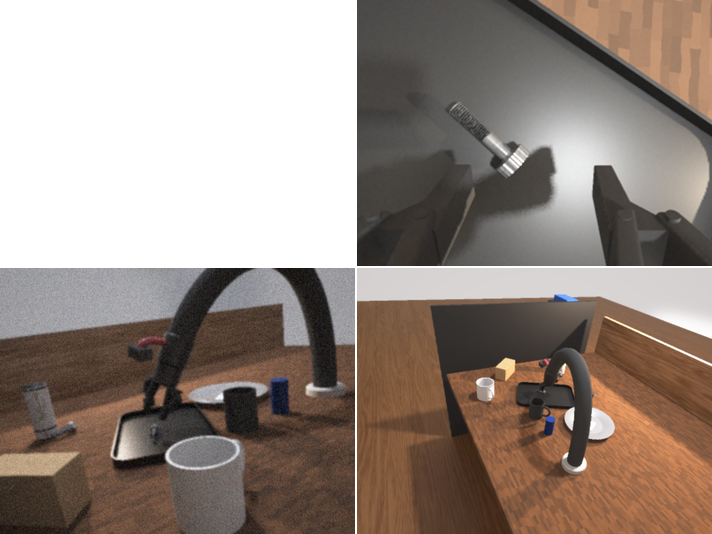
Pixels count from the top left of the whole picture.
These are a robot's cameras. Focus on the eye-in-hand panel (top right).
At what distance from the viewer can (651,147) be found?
17.6 cm

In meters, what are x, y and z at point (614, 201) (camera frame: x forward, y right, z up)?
(0.095, 0.028, -0.024)

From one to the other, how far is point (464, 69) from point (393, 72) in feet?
0.12

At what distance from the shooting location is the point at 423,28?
15.5 cm

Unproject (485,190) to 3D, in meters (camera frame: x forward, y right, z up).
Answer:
(0.159, -0.028, -0.033)

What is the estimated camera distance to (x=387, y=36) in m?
0.15

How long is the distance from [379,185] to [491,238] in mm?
66

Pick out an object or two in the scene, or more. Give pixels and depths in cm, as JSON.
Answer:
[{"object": "bolt", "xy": [492, 141], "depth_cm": 14.7}, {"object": "tray", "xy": [527, 90], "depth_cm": 16.3}]

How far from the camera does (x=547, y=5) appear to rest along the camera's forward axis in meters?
0.17

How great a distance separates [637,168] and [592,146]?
3.4 cm

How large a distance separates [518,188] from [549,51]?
85 millimetres

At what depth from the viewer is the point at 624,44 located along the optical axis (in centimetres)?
17.7

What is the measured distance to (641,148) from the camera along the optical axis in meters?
0.17

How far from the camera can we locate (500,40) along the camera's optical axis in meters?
0.16

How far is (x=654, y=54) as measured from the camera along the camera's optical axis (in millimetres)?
180
